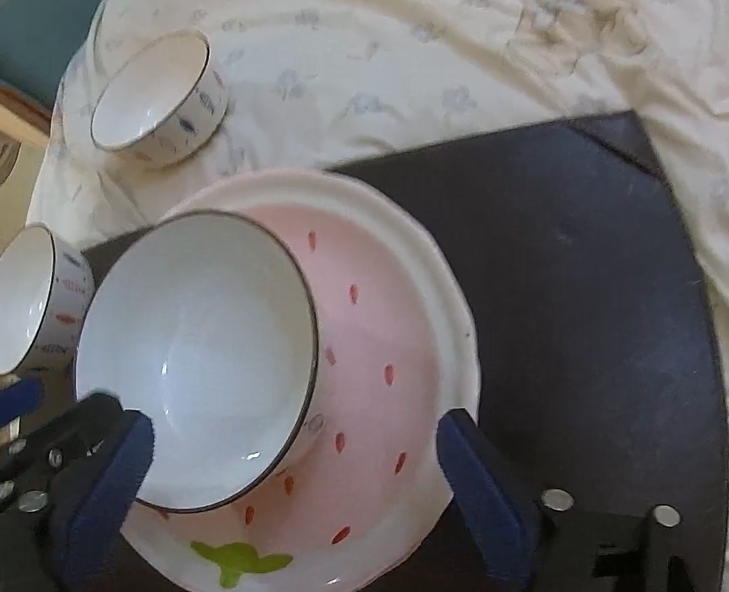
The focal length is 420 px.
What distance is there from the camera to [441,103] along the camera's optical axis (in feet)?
0.756

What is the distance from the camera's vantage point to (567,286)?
0.180 m

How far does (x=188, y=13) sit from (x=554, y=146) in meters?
0.385

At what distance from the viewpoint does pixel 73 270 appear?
0.227 m

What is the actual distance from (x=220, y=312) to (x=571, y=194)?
0.178 meters

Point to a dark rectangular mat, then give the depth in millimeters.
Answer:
(572, 272), 181 millimeters

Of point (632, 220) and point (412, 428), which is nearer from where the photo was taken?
point (412, 428)

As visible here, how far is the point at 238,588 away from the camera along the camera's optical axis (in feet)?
0.451

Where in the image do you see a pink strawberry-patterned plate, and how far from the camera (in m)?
(380, 341), 0.177 m

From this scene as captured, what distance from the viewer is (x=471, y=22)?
0.240 m

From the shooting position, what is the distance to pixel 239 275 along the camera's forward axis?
0.162m

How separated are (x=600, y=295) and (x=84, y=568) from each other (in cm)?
20.9

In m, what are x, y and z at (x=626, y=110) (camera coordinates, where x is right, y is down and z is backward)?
(0.156, -0.105, -0.192)

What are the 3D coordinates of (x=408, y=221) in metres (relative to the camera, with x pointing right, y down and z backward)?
(0.018, -0.029, -0.162)

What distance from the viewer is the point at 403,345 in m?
0.170

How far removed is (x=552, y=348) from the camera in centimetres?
17.5

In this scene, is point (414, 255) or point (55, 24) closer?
point (414, 255)

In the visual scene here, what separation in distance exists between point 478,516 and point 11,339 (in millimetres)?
335

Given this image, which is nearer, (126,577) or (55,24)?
(126,577)
